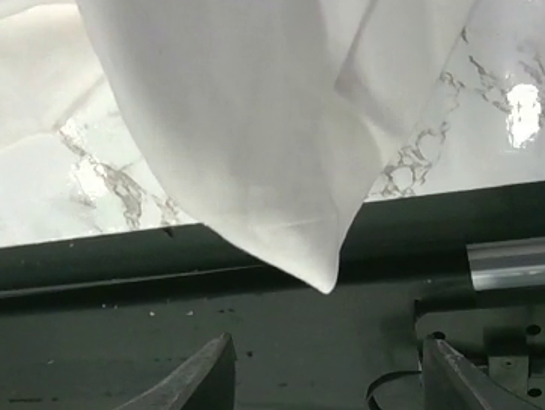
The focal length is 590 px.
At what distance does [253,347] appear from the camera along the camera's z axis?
288 millimetres

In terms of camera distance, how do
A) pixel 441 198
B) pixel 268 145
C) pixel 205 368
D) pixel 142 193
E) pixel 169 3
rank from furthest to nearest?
1. pixel 142 193
2. pixel 441 198
3. pixel 268 145
4. pixel 169 3
5. pixel 205 368

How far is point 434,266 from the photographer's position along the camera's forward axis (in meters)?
0.246

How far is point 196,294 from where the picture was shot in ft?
0.911

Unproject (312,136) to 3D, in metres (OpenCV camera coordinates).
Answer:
(0.014, -0.023, 0.207)

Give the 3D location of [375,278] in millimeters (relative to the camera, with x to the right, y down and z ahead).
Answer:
(45, 32, 252)

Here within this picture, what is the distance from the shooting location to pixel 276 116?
0.179 meters

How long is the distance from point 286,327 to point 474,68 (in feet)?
0.474

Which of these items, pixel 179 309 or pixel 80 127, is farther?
pixel 179 309

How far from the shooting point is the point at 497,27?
7.34 inches

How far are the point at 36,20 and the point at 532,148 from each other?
0.180 m

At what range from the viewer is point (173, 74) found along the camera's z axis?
14.5 cm

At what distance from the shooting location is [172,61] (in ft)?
0.474

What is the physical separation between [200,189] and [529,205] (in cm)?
14.0

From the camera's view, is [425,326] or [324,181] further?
[425,326]

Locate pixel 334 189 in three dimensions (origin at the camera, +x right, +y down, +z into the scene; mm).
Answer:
(23, -5, 213)

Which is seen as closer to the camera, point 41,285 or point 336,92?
point 336,92

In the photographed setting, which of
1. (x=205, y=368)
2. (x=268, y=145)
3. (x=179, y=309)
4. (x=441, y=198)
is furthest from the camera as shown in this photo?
(x=179, y=309)

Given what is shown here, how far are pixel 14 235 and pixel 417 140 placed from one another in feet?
0.614

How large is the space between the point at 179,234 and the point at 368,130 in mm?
98

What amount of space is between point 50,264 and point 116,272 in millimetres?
33

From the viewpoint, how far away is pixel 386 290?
252mm

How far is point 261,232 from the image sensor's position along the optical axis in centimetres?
17.3
